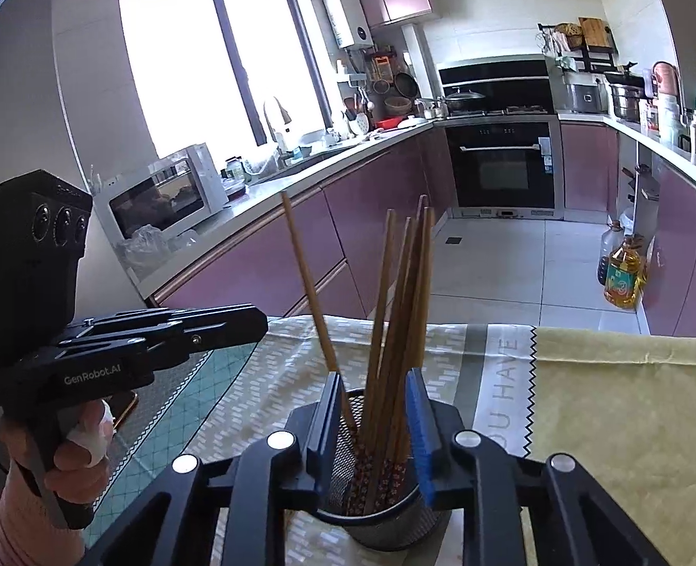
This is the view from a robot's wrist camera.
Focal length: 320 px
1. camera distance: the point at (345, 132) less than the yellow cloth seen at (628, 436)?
no
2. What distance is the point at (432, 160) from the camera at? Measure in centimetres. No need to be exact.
216 centimetres
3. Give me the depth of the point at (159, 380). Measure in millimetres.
426 millimetres
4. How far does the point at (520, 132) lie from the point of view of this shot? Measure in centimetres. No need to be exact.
172 centimetres
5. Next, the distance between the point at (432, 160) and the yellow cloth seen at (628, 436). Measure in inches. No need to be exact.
90 inches
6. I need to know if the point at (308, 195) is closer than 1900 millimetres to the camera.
yes
